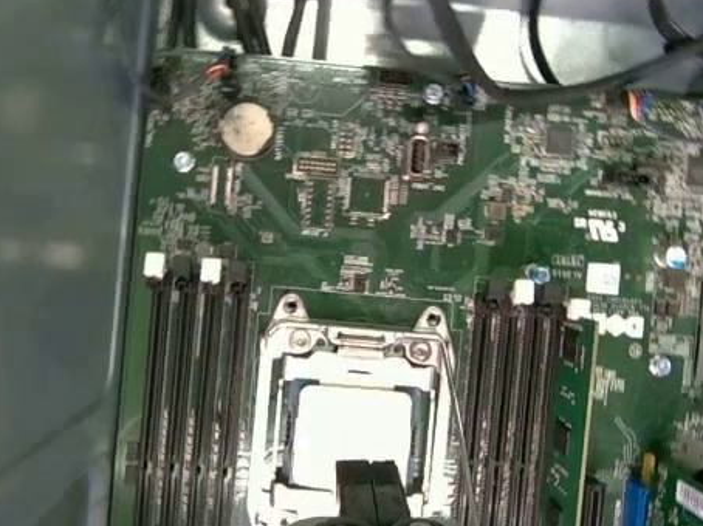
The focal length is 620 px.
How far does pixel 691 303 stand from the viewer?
24.9cm

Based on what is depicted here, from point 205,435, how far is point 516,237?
0.144 metres

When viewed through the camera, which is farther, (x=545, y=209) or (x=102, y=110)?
(x=545, y=209)

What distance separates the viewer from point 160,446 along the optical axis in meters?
0.238

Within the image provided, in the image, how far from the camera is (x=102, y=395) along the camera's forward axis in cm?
22.3

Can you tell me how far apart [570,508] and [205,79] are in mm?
199

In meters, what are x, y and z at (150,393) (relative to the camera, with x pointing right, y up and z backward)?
(-0.077, -0.050, -0.235)

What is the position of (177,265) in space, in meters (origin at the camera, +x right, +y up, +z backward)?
(-0.062, -0.001, -0.219)

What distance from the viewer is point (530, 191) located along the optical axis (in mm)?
243

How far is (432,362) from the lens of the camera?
239 mm

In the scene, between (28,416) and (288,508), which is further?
(288,508)

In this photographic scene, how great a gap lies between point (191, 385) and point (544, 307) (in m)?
0.137

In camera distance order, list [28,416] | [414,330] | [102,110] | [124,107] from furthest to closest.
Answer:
1. [414,330]
2. [124,107]
3. [102,110]
4. [28,416]

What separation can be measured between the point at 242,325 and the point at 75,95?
0.103 m

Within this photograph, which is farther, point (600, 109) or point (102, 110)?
point (600, 109)

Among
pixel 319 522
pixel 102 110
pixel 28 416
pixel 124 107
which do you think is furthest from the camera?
pixel 124 107

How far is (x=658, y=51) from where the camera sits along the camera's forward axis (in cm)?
25.8

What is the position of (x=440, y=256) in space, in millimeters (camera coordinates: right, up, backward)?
(35, 3, -242)

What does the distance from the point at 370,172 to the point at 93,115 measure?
0.337ft

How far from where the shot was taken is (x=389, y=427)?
0.771ft

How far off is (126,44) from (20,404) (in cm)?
12.3

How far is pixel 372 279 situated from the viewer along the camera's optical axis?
0.241 metres

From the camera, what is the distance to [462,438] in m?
0.242
